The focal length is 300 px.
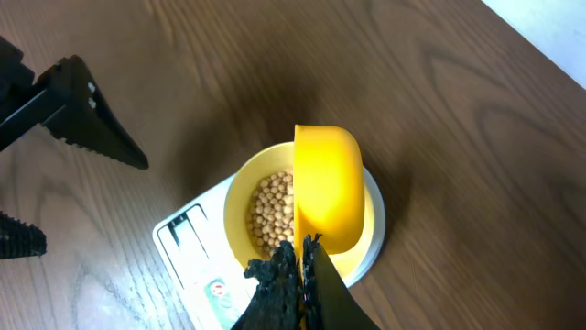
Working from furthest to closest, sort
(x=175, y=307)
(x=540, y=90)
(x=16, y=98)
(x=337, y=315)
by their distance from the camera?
1. (x=540, y=90)
2. (x=175, y=307)
3. (x=16, y=98)
4. (x=337, y=315)

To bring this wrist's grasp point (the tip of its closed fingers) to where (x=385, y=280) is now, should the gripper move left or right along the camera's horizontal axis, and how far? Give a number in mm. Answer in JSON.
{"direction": "right", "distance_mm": 94}

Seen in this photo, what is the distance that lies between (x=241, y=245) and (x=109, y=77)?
0.29 m

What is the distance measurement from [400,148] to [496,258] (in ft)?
0.47

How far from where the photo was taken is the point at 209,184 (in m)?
0.33

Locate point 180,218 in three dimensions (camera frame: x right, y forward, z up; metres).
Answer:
(-0.112, 0.305, -0.057)

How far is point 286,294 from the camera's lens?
6.8 centimetres

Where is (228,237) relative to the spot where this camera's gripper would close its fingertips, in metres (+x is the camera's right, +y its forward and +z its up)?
(-0.049, 0.141, -0.024)

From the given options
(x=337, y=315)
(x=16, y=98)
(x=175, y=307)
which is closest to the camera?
(x=337, y=315)

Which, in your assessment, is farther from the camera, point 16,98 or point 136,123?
point 136,123

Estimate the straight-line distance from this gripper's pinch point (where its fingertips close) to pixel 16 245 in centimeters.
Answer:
21.2

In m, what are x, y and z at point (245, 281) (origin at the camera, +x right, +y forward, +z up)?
(-0.042, 0.282, -0.113)

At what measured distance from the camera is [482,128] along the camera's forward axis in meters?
0.33

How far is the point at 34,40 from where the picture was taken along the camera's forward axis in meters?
0.40

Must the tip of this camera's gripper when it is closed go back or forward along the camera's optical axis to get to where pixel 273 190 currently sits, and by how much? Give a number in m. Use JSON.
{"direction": "forward", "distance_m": 0.167}

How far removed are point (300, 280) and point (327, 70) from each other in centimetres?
31.9

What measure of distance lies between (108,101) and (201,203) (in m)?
0.19

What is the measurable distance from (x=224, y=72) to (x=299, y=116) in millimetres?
111

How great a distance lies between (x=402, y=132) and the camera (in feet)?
1.09

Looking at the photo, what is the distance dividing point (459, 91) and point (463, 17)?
0.10 m

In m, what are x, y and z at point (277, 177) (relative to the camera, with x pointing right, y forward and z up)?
(-0.011, 0.260, -0.012)

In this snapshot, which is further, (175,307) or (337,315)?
(175,307)

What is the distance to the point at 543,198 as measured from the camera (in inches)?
11.97

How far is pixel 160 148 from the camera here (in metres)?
0.34

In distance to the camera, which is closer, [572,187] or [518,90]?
[572,187]

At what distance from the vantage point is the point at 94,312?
0.30 metres

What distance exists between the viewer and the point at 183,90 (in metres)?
0.36
